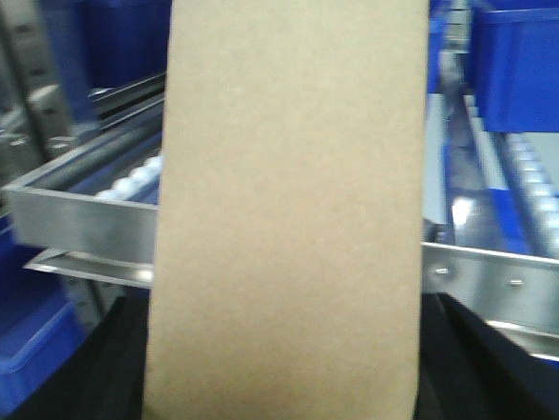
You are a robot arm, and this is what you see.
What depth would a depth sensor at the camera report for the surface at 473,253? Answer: 39.2 centimetres
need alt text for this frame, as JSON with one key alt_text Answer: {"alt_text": "A plain tan panel-like object close to the camera, with metal racking and blue containers blurred behind it"}
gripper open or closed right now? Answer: Can't tell, view's mostly blocked
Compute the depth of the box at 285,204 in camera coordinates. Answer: 8.5 centimetres
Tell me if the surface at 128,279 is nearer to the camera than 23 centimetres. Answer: Nope
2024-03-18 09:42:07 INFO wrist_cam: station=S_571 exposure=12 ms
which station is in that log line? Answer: S_571
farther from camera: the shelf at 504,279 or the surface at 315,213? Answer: The shelf at 504,279
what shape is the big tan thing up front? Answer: It's a flat-looking, tall rectangle that narrows slightly toward the bottom.
